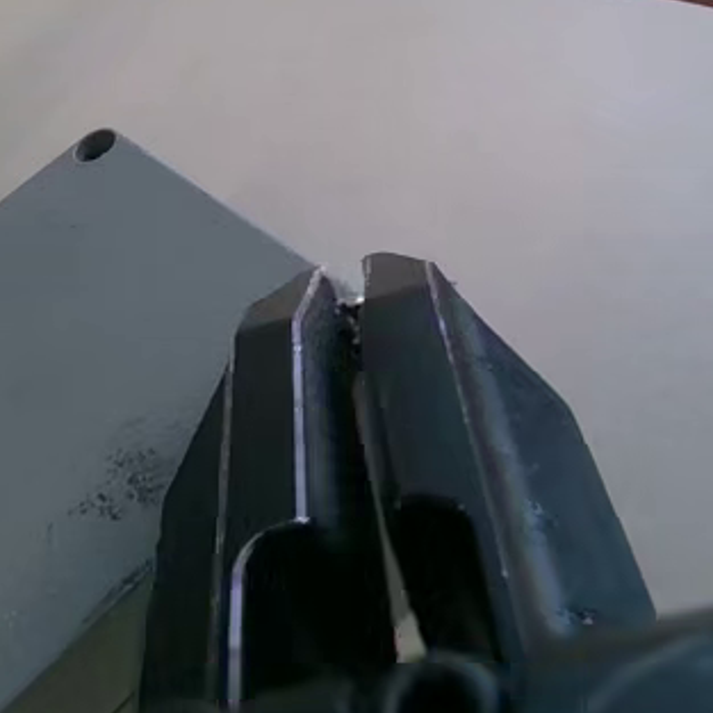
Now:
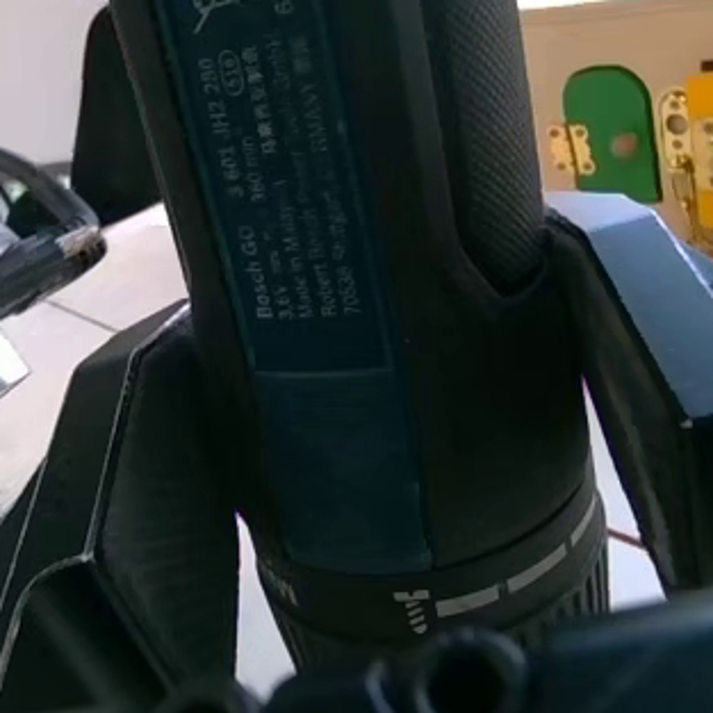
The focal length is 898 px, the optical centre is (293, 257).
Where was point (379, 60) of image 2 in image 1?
moved
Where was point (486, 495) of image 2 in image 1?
moved
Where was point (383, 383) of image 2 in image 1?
moved
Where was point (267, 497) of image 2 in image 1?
on the gripper
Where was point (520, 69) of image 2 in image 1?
out of view
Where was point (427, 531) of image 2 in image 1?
moved
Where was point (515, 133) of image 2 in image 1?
moved
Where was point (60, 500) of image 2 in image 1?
on the gripper
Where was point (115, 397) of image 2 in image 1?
on the gripper
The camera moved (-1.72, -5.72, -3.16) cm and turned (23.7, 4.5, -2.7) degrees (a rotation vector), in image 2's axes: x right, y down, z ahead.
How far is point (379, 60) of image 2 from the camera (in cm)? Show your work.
Same point in image 1: it moved, so can't triangulate
Estimated depth ≈ 6.6 cm
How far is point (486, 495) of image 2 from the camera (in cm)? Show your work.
Same point in image 1: it moved, so can't triangulate
Estimated depth ≈ 7.9 cm
